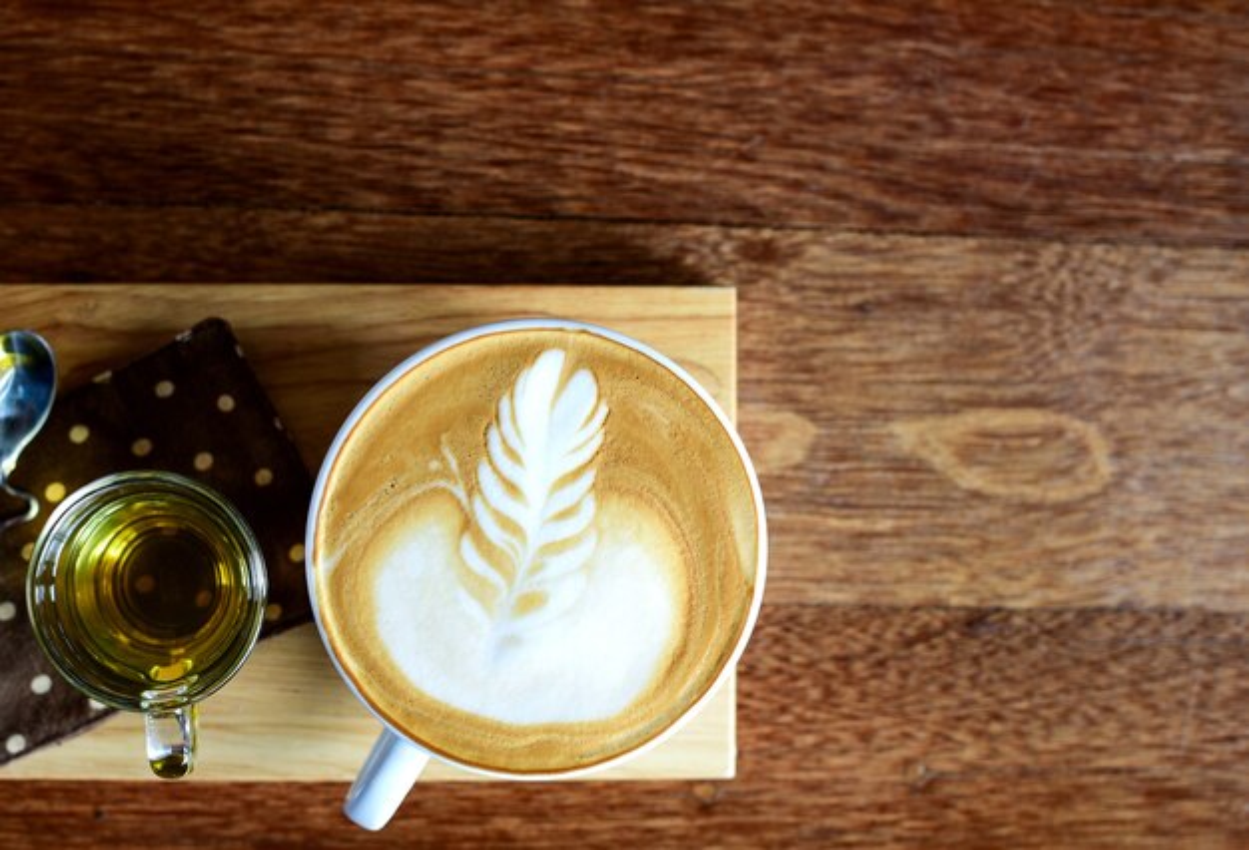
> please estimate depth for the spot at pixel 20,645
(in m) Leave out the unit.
0.448
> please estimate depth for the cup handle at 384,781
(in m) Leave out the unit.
0.430
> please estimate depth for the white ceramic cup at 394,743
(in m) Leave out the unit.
0.431
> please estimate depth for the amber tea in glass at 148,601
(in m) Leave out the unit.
0.452
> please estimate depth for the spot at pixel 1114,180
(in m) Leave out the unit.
0.510
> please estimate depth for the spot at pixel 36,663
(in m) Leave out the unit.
0.448
